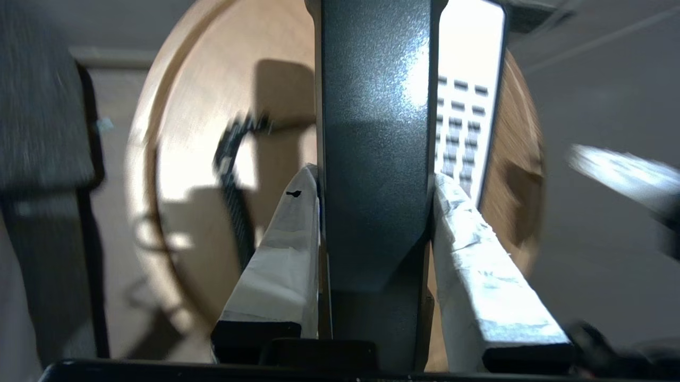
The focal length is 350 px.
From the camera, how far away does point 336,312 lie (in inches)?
5.18

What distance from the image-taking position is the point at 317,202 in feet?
0.41

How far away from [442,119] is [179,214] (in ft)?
0.78

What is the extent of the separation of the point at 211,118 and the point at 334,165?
19.6 cm

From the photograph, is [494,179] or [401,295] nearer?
[401,295]

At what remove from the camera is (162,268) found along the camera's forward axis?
0.820 ft

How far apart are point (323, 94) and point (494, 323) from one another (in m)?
0.08

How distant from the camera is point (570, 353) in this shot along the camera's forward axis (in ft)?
0.23

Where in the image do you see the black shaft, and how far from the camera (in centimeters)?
[377, 158], 11.7 centimeters

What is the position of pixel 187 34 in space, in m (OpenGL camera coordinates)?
(-0.121, 0.127, -0.267)

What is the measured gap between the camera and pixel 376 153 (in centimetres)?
11.7

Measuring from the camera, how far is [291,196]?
0.12 meters

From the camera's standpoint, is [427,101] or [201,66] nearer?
[427,101]

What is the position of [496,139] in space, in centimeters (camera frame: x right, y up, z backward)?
(17.9, 6.6, -39.8)

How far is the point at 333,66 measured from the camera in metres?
0.11

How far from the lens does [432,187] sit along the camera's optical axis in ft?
0.40

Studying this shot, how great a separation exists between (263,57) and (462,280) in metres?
0.27

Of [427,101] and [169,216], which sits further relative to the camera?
[169,216]
